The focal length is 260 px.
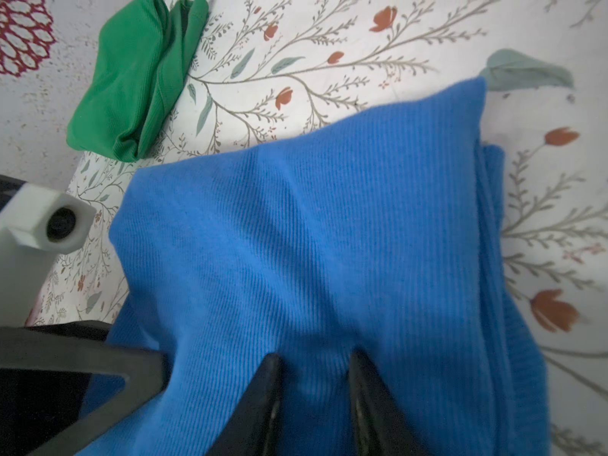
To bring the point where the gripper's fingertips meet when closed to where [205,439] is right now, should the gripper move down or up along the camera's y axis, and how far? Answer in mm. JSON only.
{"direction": "down", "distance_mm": 24}

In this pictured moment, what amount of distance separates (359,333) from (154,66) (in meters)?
0.32

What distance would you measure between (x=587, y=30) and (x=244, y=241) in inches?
5.89

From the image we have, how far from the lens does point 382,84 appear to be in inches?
5.14

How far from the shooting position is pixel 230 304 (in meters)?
0.11

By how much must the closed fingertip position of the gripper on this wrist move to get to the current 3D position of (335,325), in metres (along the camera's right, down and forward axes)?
(0.008, -0.014, 0.001)

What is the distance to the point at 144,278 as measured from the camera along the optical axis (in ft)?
0.47

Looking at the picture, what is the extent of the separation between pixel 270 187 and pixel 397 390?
0.283 feet

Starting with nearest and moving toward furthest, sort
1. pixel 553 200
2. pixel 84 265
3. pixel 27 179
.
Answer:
pixel 553 200 < pixel 84 265 < pixel 27 179

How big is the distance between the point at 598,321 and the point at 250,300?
0.370 feet

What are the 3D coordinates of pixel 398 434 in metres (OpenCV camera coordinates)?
(0.022, 0.045, 0.059)

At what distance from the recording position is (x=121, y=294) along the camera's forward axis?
0.24m

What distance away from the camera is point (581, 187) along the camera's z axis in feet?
0.25

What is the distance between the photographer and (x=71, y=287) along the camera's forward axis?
12.51 inches

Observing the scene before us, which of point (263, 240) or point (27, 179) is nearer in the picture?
point (263, 240)

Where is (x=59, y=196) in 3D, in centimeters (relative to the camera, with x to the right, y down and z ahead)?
(-13.8, -1.7, 15.1)

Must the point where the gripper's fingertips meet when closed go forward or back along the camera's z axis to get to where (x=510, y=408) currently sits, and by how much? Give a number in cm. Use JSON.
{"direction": "back", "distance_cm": 2.6}

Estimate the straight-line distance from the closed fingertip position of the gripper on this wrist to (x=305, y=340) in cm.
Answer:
1.0

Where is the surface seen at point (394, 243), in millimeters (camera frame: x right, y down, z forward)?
(31, 5, 86)

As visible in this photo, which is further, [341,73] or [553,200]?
[341,73]

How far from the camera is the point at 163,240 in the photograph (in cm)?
14.1

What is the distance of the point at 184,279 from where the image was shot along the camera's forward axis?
13.1 centimetres

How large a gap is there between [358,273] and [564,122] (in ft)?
0.28

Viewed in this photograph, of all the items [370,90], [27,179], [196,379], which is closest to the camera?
[196,379]

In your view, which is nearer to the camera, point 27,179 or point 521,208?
point 521,208

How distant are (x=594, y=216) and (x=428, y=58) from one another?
9.1 cm

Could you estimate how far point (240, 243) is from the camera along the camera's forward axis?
115 mm
